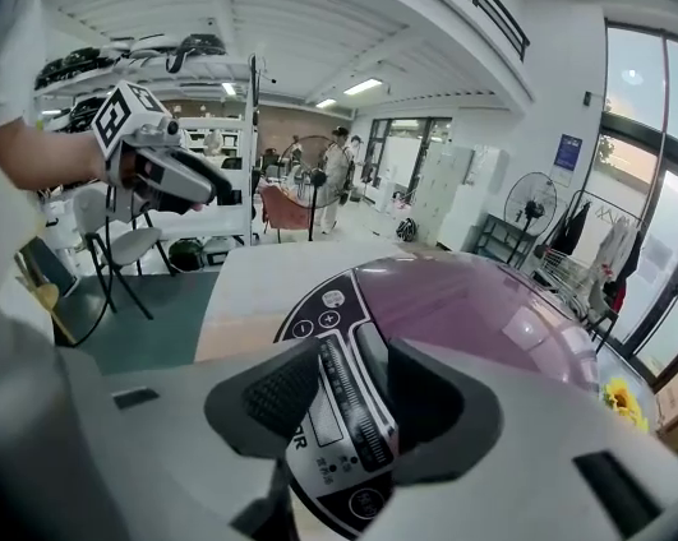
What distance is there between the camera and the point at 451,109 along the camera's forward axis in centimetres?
259.8

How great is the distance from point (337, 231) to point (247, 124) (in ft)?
7.81

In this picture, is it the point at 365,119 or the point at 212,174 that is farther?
the point at 365,119

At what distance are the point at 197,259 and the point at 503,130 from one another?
4286 millimetres

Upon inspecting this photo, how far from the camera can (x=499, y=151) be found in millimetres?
1824

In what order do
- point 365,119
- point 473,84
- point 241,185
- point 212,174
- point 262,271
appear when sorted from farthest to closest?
point 365,119, point 473,84, point 241,185, point 262,271, point 212,174

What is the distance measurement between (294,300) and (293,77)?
5.21 meters

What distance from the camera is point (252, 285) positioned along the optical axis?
45.7 centimetres

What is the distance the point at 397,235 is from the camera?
352.4cm

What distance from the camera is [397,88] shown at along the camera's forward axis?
285.5cm

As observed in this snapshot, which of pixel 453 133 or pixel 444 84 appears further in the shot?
pixel 453 133

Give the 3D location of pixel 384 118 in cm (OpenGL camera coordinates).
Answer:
(123.4, 424.4, -431.4)

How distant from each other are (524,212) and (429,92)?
292.8cm

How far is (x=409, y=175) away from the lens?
419.2 cm

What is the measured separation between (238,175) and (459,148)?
3.06 metres

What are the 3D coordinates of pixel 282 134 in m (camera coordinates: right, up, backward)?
(-1.756, 3.996, -4.853)

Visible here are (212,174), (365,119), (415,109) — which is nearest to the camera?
(212,174)

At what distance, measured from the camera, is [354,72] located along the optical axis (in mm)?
2185

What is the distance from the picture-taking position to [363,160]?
5.22m

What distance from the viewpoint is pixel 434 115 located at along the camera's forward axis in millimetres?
3031

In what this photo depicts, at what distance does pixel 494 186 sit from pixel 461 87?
183.4 cm

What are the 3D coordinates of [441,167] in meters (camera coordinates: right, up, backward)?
(1.693, 1.690, -2.670)
